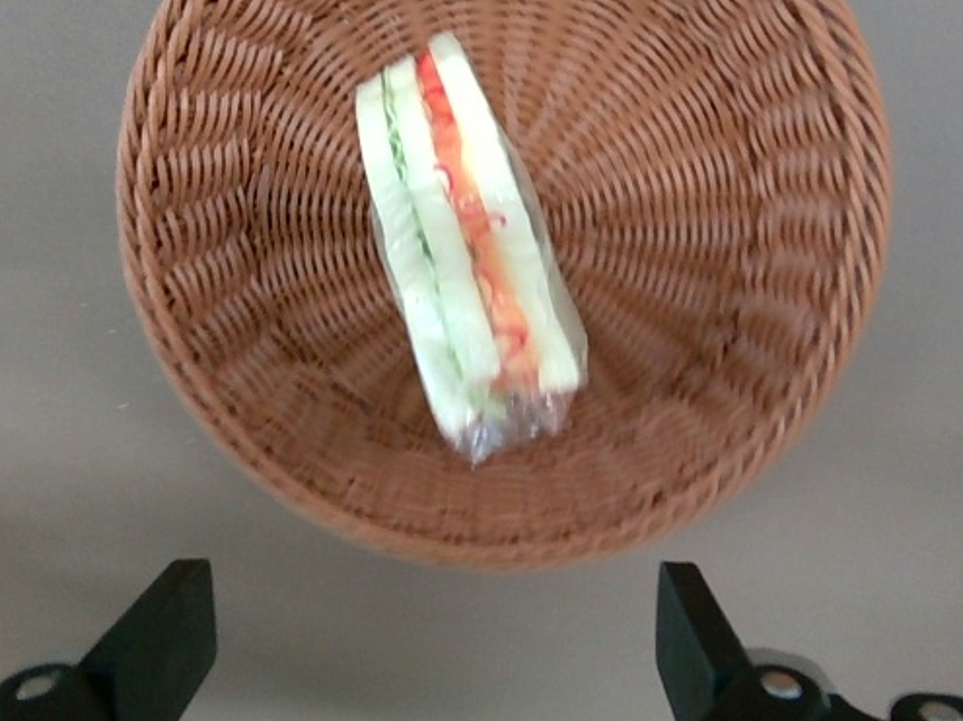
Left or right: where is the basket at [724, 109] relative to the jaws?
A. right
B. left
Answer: A
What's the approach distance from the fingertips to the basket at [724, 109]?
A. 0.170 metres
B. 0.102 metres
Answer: A
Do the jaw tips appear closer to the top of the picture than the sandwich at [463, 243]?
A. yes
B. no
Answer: B
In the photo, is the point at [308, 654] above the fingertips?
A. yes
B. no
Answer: B
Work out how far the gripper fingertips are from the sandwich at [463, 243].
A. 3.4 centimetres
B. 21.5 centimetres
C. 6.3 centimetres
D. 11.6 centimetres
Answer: D
